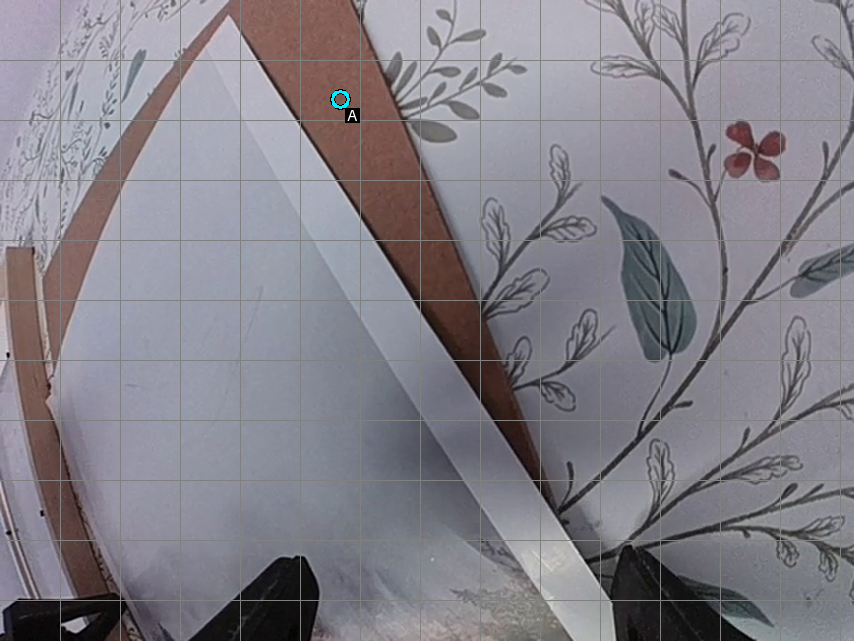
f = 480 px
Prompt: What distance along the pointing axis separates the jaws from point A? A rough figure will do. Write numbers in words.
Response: three inches

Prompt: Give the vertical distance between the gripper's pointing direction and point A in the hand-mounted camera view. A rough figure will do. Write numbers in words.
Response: four inches up

